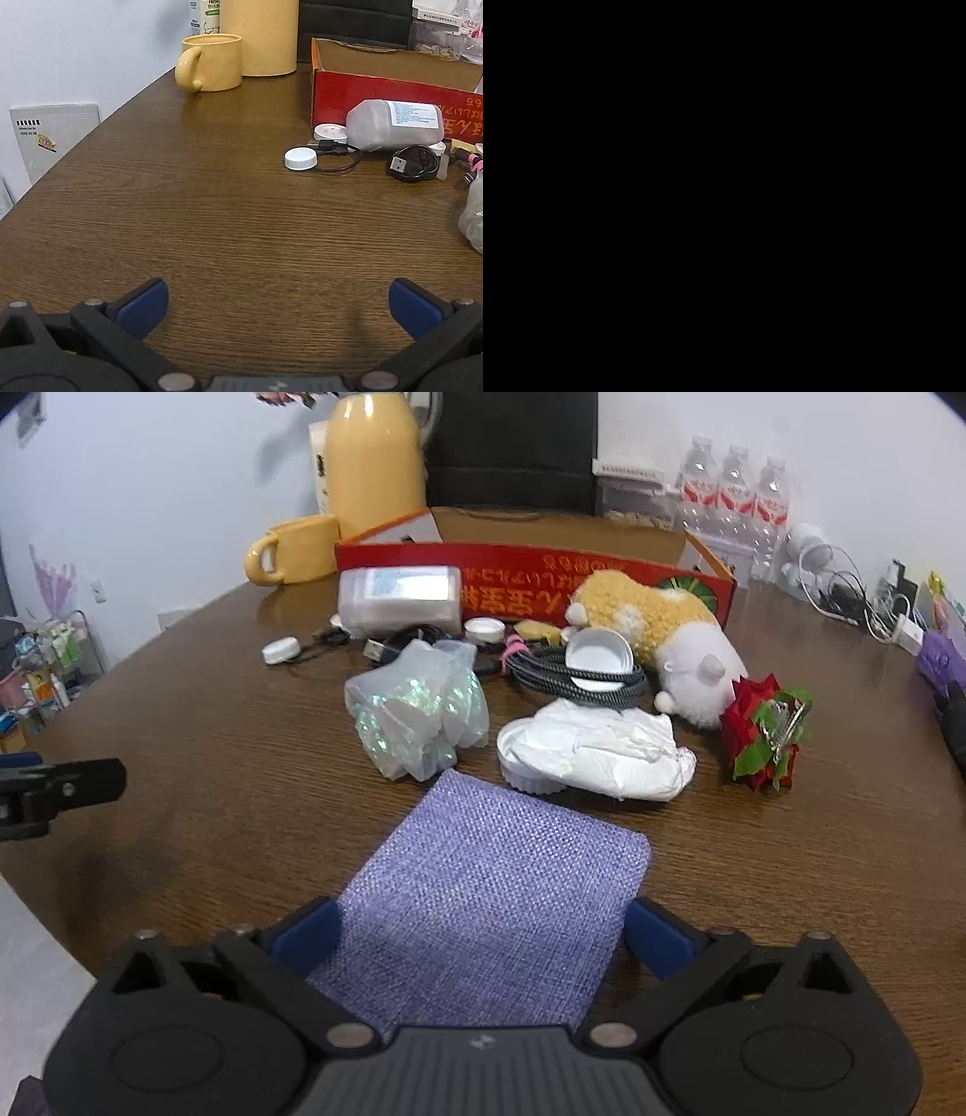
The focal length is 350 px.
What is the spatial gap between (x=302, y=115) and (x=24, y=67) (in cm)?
100.2

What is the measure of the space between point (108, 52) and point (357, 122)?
804mm

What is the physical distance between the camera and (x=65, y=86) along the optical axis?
943 millimetres

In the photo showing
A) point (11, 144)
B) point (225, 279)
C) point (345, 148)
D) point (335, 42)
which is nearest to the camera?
point (225, 279)

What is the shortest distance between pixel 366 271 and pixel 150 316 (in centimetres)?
14.5

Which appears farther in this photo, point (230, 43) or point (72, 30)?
point (72, 30)

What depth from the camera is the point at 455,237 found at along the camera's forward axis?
22.9 cm

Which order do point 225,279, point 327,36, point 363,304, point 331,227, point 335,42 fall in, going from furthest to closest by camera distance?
1. point 327,36
2. point 335,42
3. point 331,227
4. point 225,279
5. point 363,304

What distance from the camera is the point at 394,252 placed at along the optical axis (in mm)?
222

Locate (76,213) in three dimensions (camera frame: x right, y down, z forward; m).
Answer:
(-0.142, 0.014, 0.273)

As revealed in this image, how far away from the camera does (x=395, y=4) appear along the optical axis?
1.848 ft

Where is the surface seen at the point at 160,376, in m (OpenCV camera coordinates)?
(-0.017, 0.036, 0.062)

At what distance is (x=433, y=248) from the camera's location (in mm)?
222

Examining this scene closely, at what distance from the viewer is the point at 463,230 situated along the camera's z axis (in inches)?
8.68

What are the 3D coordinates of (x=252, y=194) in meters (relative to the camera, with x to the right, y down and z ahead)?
(0.009, -0.001, 0.286)

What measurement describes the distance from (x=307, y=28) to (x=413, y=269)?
58.3cm

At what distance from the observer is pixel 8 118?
3.460 ft

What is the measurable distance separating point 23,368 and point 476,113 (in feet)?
1.446

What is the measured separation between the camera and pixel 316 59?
1.275 feet

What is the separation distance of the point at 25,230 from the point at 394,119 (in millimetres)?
340

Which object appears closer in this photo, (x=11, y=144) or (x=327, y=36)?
(x=327, y=36)

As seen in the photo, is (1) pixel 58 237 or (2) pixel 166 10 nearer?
(1) pixel 58 237

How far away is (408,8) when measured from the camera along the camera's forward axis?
557 millimetres
